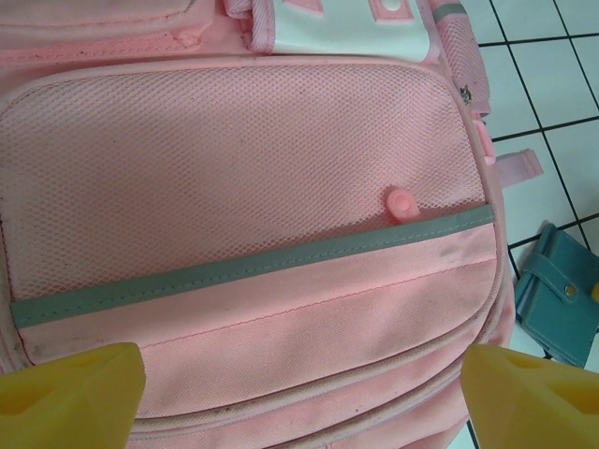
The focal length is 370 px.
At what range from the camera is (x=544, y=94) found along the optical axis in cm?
38.9

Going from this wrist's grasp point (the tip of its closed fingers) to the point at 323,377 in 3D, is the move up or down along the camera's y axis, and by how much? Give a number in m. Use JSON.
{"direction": "down", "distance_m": 0.029}

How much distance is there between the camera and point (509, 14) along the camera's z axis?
39.8 cm

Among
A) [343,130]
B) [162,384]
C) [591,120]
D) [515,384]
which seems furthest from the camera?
[591,120]

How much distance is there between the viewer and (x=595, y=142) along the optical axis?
39.9 cm

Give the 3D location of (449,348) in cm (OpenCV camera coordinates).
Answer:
(7.4, 6.0, 18.0)

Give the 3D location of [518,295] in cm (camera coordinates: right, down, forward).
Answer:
(19.2, 6.0, 31.9)

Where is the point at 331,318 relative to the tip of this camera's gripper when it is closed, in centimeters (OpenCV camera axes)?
(1.3, 0.5, 6.3)

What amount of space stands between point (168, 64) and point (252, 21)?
0.051m

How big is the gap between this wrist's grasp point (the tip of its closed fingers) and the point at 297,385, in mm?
65

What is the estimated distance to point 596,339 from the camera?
0.342m

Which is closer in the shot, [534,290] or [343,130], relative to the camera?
[343,130]

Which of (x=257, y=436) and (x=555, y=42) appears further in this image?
(x=555, y=42)

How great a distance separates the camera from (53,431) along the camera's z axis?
63 mm

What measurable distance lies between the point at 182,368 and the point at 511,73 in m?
0.416

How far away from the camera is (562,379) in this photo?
7.1cm

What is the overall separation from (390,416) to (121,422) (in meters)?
0.129

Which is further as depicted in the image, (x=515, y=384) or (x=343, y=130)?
(x=343, y=130)

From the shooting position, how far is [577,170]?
1.251 ft

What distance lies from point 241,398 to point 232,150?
10.3cm

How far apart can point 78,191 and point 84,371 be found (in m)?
0.093

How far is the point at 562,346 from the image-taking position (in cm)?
31.2

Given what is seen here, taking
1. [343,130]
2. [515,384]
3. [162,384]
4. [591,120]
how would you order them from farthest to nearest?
[591,120] → [343,130] → [162,384] → [515,384]

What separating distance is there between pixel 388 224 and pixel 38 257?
0.149 metres

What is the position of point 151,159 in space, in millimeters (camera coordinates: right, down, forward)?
(-61, -28, 153)

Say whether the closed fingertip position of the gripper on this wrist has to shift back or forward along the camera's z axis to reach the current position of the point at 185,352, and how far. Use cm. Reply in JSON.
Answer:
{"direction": "forward", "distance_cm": 4.9}

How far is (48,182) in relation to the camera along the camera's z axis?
14.3 cm
